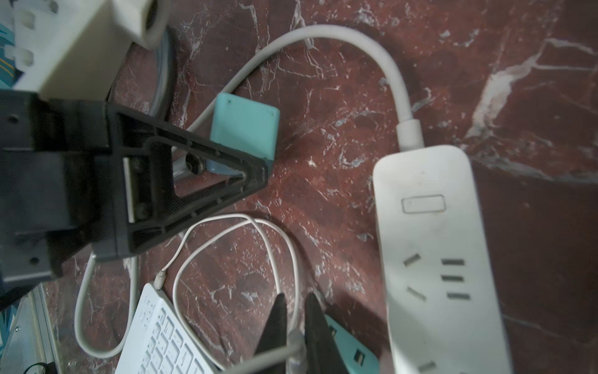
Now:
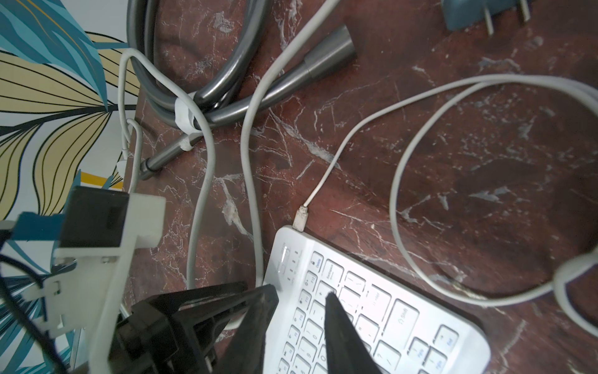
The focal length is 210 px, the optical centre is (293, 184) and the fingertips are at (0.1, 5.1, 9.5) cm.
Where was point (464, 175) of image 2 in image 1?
[240, 277]
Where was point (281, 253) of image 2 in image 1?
[144, 303]
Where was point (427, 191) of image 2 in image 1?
[224, 282]
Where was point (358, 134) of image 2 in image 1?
[199, 226]
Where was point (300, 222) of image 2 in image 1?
[157, 283]
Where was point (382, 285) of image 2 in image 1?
[190, 346]
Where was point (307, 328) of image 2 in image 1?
[149, 370]
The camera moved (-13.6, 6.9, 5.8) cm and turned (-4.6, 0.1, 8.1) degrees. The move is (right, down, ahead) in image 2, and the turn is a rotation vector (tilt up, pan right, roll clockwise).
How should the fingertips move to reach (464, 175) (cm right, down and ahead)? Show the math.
Same point in image 1: (240, 277)
Lens distortion: small
Without the rotation = (240, 277) rotated by (4.6, -0.1, -8.1) degrees = (253, 264)
Parallax in x = 253 - 464 = -211 px
Pixels from centre = 253 - 293 = -40 px
Depth = (focal length * move right - pixels from centre * move ahead) / parallax = (210 * (-13.6) - (-40) * 5.8) / (-211) = (-2856 - (-232)) / (-211) = -2624 / (-211) = 12.4 cm
Right of the camera = (x - centre x) * depth / focal length = (464 - 293) * 12.4 / 210 = 10.1 cm
Down from the camera = (y - centre y) * depth / focal length = (175 - 184) * 12.4 / 210 = -0.5 cm
Offset = (right, down, depth) - fingertips = (10.1, -0.5, 12.4) - (0.1, 5.1, 9.5) = (10.0, -5.6, 2.9) cm
If I closed now, would that point be between the fingertips? no
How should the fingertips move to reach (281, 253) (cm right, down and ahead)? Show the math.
Same point in image 1: (144, 303)
Lens distortion: small
Without the rotation = (144, 303) rotated by (4.6, -0.1, -8.1) degrees = (166, 300)
Parallax in x = 166 - 281 = -115 px
Pixels from centre = 166 - 293 = -127 px
Depth = (focal length * move right - pixels from centre * move ahead) / parallax = (210 * (-13.6) - (-127) * 5.8) / (-115) = (-2856 - (-736.6)) / (-115) = -2119.4 / (-115) = 18.4 cm
Right of the camera ~ -1.1 cm
Down from the camera ~ 5.6 cm
Offset = (right, down, depth) - fingertips = (-1.1, 5.6, 18.4) - (0.1, 5.1, 9.5) = (-1.2, 0.5, 8.9) cm
If I closed now, would that point be between the fingertips? no
